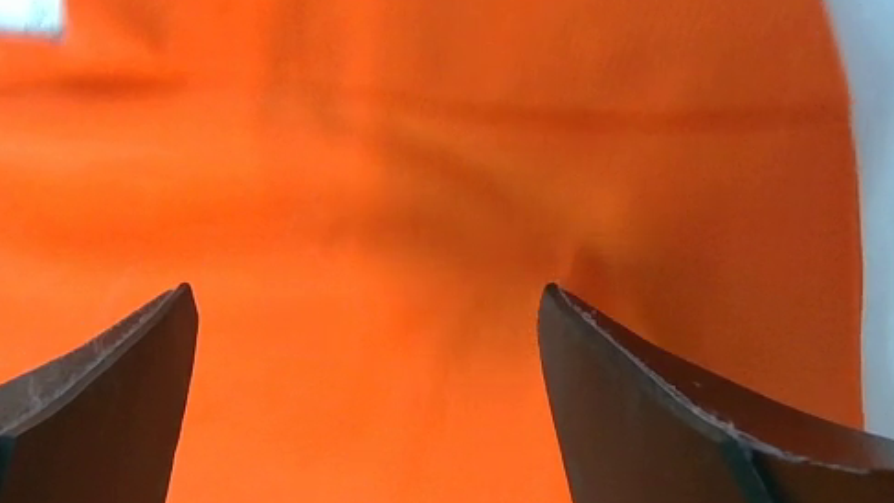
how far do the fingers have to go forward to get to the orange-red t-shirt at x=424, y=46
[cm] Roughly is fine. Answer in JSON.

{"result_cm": 6}

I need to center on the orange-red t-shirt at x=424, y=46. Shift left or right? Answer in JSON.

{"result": "right"}

